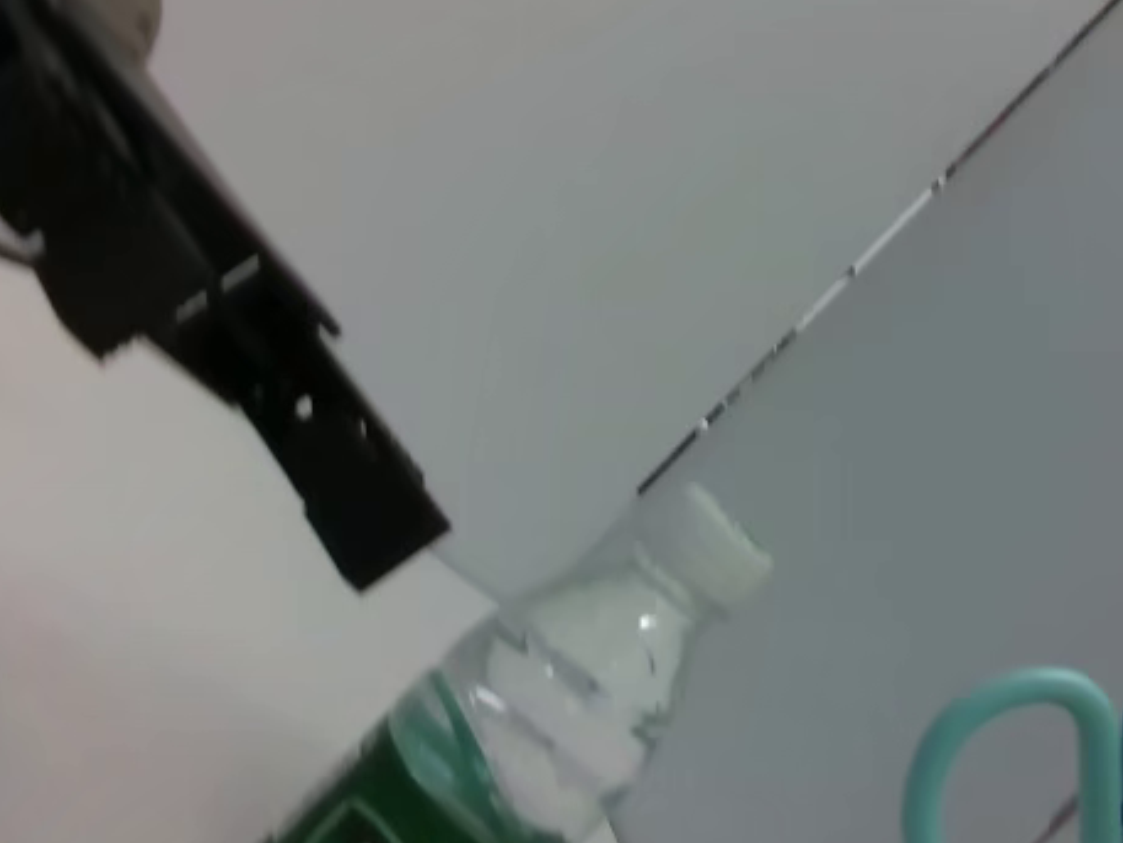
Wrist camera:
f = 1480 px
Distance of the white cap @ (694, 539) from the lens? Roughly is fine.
37 cm.
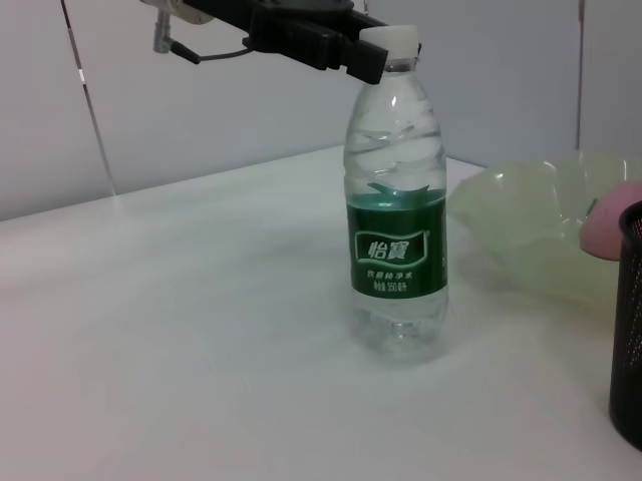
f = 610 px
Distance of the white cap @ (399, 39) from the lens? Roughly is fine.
33 cm.
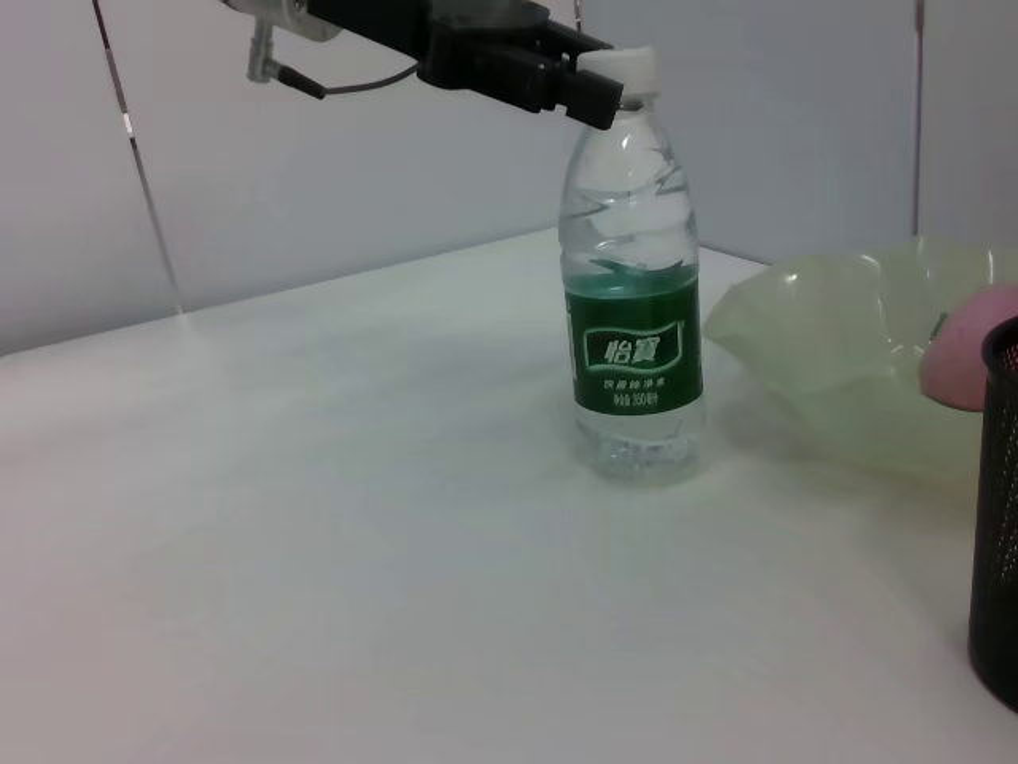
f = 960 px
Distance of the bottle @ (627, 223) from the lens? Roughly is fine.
41 cm.
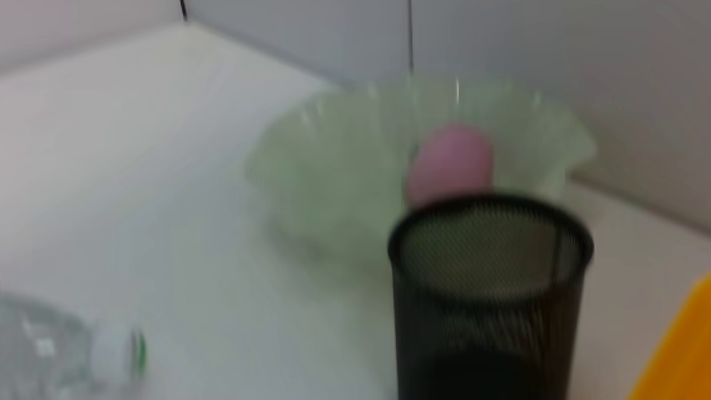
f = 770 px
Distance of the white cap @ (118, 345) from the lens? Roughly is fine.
39 cm.
